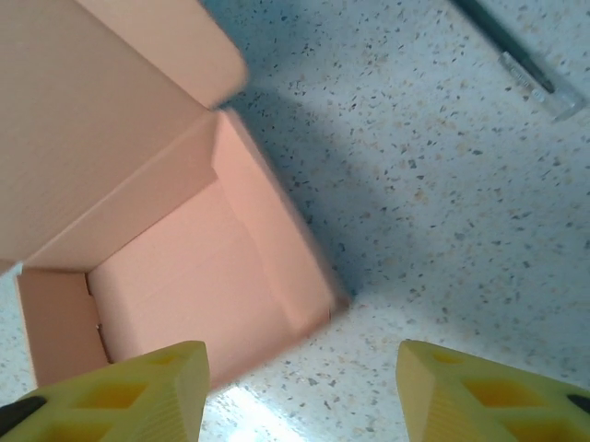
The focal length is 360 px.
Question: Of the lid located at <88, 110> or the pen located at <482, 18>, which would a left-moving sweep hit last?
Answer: The lid.

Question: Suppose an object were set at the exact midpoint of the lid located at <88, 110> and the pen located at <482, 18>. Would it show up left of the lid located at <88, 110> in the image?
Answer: No.

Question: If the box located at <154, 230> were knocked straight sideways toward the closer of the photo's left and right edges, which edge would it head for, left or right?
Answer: Left.

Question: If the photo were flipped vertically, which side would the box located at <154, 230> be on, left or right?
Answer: Left.

